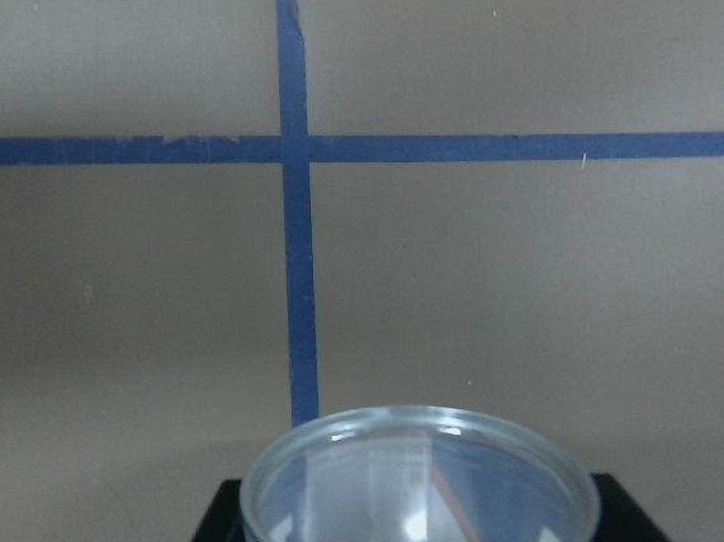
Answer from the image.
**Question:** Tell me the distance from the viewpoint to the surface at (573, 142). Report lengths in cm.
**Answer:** 23.3

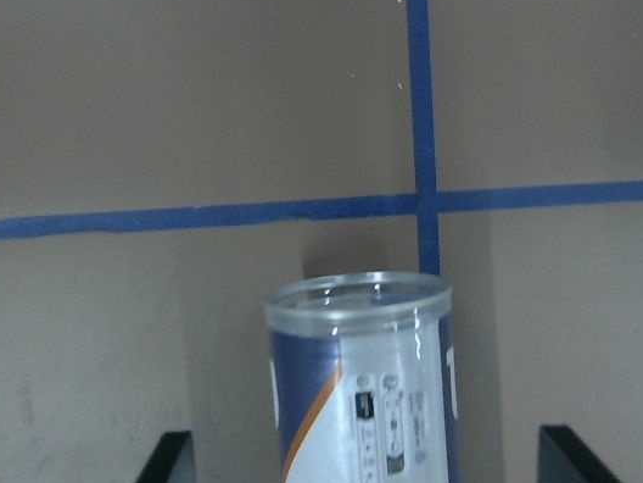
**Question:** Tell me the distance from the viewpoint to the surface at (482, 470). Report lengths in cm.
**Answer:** 28.8

